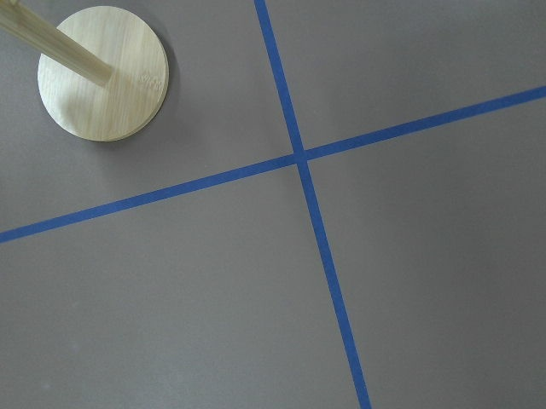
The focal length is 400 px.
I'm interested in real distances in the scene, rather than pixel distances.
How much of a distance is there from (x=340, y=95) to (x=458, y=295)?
0.707ft

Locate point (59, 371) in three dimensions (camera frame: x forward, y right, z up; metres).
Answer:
(0.402, -0.218, -0.168)

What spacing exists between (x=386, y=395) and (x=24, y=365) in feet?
1.196

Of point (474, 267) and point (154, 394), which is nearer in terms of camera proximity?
point (474, 267)

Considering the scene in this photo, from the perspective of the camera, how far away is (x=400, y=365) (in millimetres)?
372

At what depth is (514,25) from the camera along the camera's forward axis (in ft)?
1.180

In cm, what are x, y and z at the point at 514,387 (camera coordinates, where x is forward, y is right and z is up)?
(36.3, 22.2, -16.7)

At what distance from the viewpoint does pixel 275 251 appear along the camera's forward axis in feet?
1.251

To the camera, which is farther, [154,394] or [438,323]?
[154,394]

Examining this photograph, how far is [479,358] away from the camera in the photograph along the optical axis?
0.366 metres

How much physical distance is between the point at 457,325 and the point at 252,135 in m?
0.262

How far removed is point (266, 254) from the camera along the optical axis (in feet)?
1.253

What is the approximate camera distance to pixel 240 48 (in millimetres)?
382

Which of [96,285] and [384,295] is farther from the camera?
[96,285]

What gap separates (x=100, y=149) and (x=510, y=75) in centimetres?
39.5

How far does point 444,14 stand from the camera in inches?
14.37

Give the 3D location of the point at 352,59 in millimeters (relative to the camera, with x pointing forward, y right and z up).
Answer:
(373, 74, 139)

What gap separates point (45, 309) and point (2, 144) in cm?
17.5

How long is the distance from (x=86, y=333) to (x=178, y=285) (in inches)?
4.24

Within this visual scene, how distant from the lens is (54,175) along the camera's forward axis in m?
0.399

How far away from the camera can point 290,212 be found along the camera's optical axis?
0.379 metres
